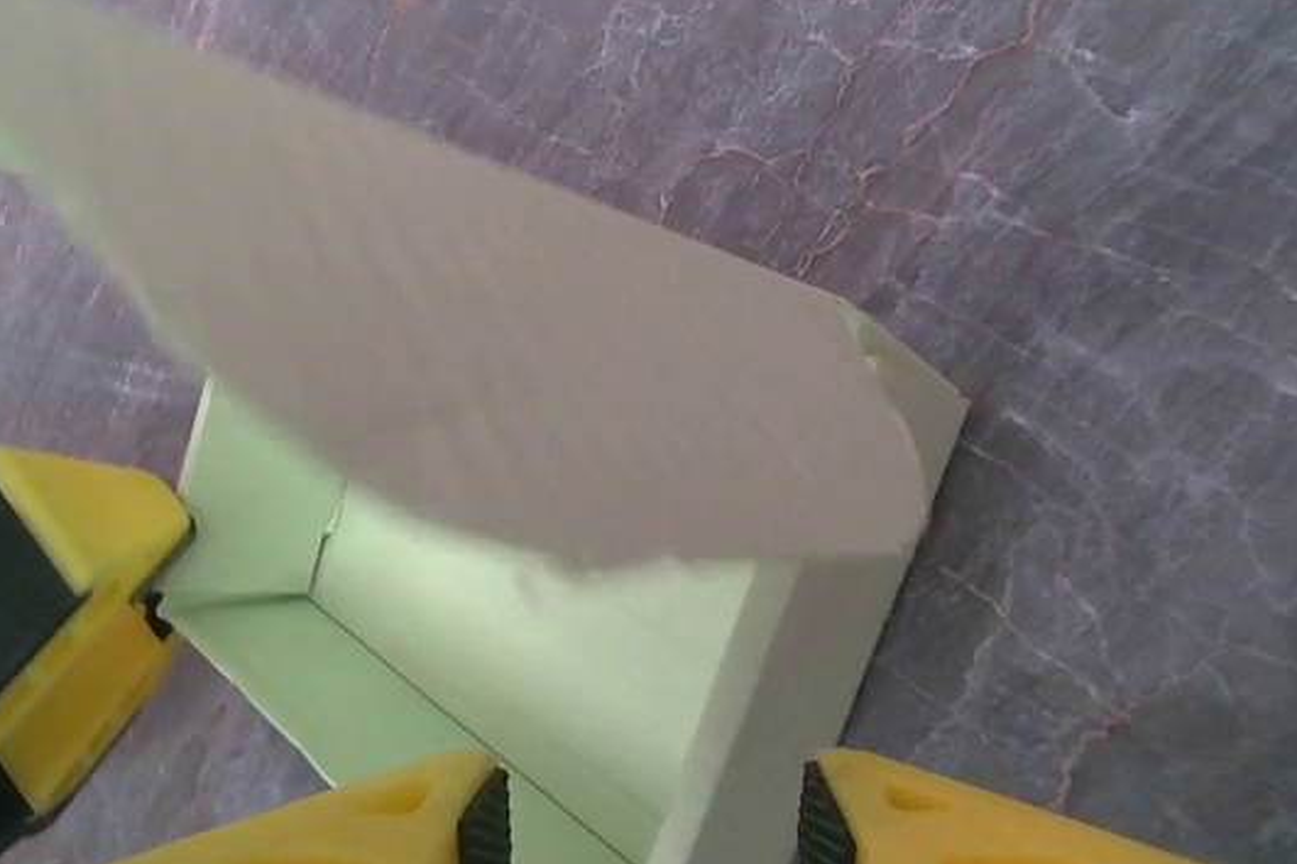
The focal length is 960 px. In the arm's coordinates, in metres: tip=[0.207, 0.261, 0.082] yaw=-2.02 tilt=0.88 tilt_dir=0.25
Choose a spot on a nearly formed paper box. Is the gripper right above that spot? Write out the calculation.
Nearly formed paper box: at (622, 593)
Spot straight below the gripper: (934, 723)
Offset right in the image: about -0.060 m
Offset up in the image: about 0.020 m
Image right, in the arm's axes = (cos(yaw), sin(yaw)) = (cos(-2.02), sin(-2.02)) = (-0.434, -0.901)
Image up, in the arm's axes = (-sin(yaw), cos(yaw)) = (0.901, -0.434)
Move = offset right * image right + offset up * image up = -0.060 * (-0.434, -0.901) + 0.020 * (0.901, -0.434) = (0.044, 0.045) m
Target = tip + move = (0.207, 0.261) + (0.044, 0.045) = (0.251, 0.306) m
Distance to move = sqrt(0.044^2 + 0.045^2) = 0.063 m
Lined up (within 0.02 m)? 0.063 >= 0.02, so no
